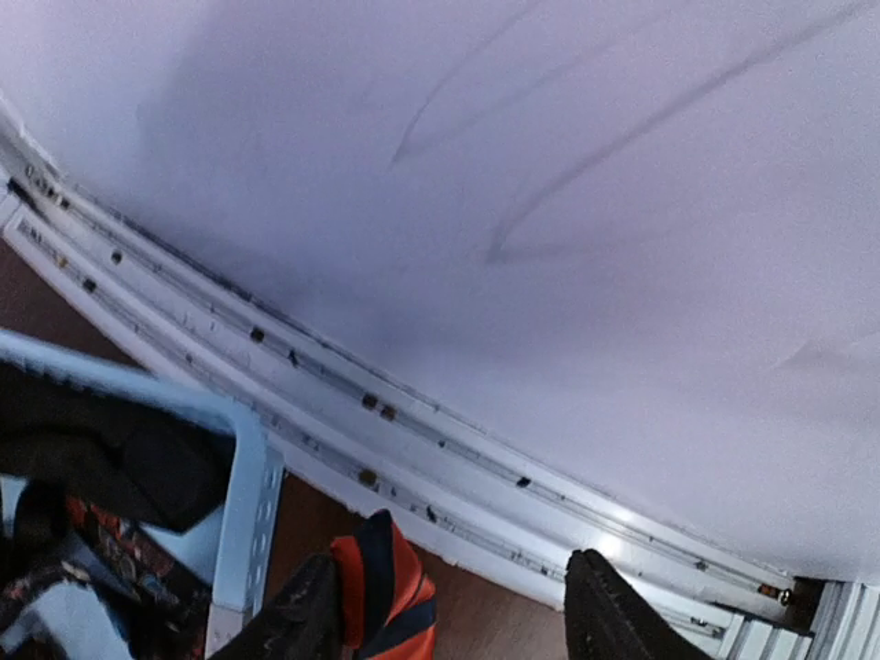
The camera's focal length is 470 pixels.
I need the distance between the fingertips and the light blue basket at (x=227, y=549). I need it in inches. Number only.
2.9
